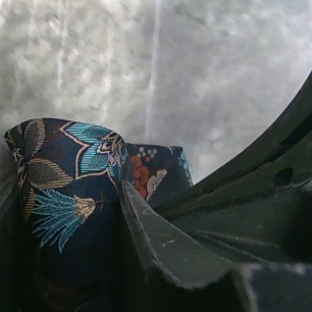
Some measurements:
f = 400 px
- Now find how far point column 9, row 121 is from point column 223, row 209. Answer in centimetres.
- roughly 9.4 centimetres
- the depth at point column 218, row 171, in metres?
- roughly 0.180 metres
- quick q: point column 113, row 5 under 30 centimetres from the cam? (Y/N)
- Y
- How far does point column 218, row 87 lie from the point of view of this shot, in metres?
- roughly 0.321 metres
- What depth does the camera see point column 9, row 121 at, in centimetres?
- roughly 15.9 centimetres
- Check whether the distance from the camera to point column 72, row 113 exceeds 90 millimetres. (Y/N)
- Y
